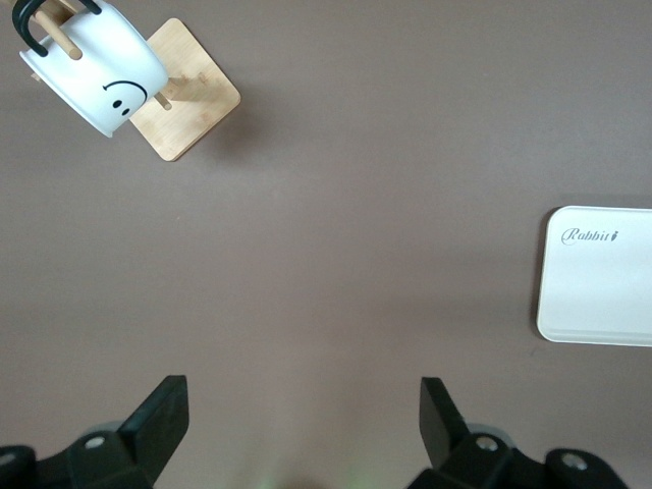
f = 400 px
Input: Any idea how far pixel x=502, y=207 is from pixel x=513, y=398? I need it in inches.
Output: 12.7 in
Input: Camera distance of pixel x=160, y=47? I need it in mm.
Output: 612 mm
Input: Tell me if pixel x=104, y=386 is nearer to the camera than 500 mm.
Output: nope
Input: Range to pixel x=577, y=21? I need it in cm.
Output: 58.7 cm
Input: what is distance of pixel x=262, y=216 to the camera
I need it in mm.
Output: 642 mm
